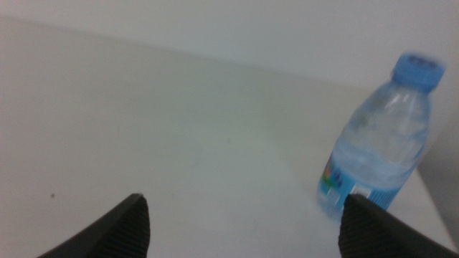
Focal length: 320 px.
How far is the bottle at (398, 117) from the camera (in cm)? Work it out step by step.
Real span ≈ 15.4 cm
Endpoints: (333, 218), (436, 60)
Apparent span = √((436 − 333)² + (218 − 60)²) = 189 px
Distance = focal length × real span ÷ apparent span = 320 × 15.4 ÷ 189 = 26.1 cm
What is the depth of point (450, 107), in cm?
55.5
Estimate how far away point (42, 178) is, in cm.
29.5
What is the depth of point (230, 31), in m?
0.533
